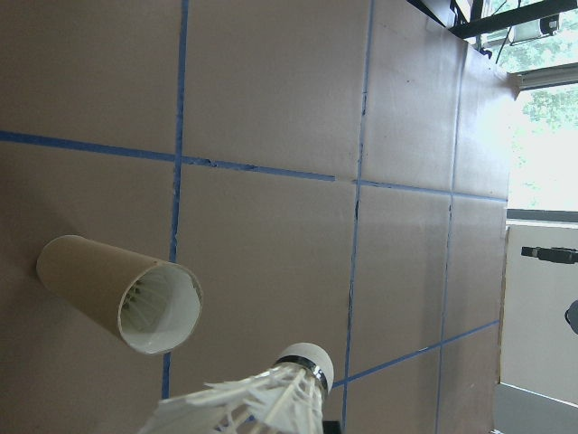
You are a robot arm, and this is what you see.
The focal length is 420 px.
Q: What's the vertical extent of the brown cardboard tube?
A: It's 0.228 m tall.
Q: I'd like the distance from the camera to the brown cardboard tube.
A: Around 0.364 m.
